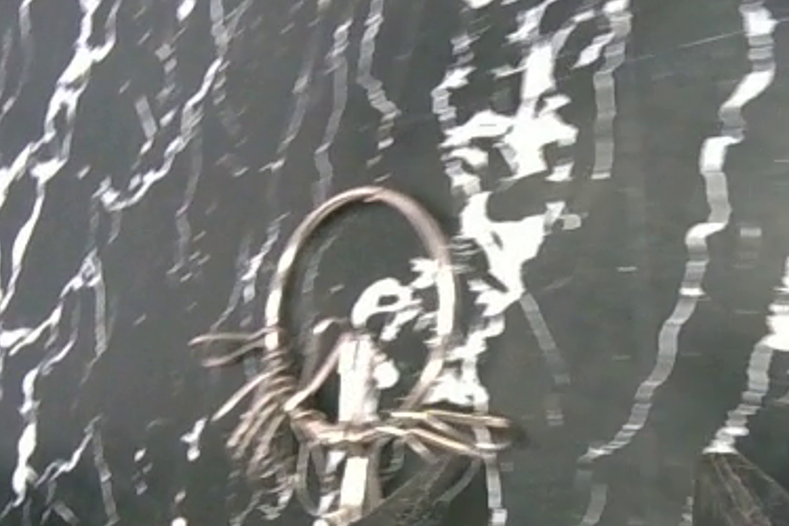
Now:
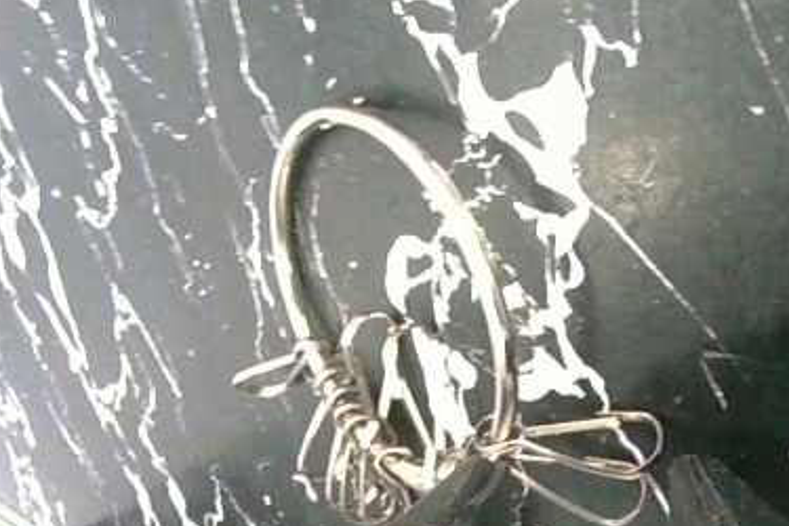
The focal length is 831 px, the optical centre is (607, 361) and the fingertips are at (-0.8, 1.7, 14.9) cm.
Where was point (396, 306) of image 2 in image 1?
[355, 322]
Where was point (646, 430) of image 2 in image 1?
[500, 431]
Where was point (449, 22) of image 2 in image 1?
[475, 174]
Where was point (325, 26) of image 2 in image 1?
[394, 148]
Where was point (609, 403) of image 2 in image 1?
[486, 411]
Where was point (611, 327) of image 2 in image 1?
[503, 365]
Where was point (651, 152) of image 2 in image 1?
[566, 274]
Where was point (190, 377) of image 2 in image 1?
[123, 339]
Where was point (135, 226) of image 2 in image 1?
[150, 216]
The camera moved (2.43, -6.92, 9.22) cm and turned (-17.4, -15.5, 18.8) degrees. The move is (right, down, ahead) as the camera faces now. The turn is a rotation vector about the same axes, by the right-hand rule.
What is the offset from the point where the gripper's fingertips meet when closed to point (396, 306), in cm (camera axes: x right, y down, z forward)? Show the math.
Same point in image 1: (355, 322)
Lens distortion: small
Corrected for the turn = (355, 322) rotated by (17.4, 15.5, -18.8) degrees = (538, 118)
Parallax in y = 118 - 306 = -188 px
Pixels from centre = 118 - 361 = -243 px
Depth = (focal length · move down - pixels from centre · move ahead) / parallax = (831 · (-6.92) - (-243) · 9.22) / (-188) = (-5750.52 - (-2240.46)) / (-188) = -3510.06 / (-188) = 18.7 cm
Right of the camera = (x - centre x) · depth / focal length = (396 - 607) · 18.7 / 831 = -4.7 cm
Down from the camera = (y - centre y) · depth / focal length = (306 - 361) · 18.7 / 831 = -1.2 cm
From the fingertips = (right, down, depth) - fingertips = (-4.7, -1.2, 18.7) - (-0.8, 1.7, 14.9) = (-3.9, -2.9, 3.8) cm
Between the fingers? no
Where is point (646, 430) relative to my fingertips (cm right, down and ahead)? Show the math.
Same point in image 1: (500, 431)
Lens distortion: small
Corrected for the turn = (500, 431) rotated by (17.4, 15.5, -18.8) degrees = (711, 172)
Parallax in y = 172 - 430 = -258 px
Pixels from centre = 172 - 361 = -189 px
Depth = (focal length · move down - pixels from centre · move ahead) / parallax = (831 · (-6.92) - (-189) · 9.22) / (-258) = (-5750.52 - (-1742.58)) / (-258) = -4007.94 / (-258) = 15.5 cm
Right of the camera = (x - centre x) · depth / focal length = (646 - 607) · 15.5 / 831 = 0.7 cm
Down from the camera = (y - centre y) · depth / focal length = (430 - 361) · 15.5 / 831 = 1.3 cm
From the fingertips = (right, down, depth) - fingertips = (0.7, 1.3, 15.5) - (-0.8, 1.7, 14.9) = (1.5, -0.4, 0.6) cm
Between the fingers? maybe
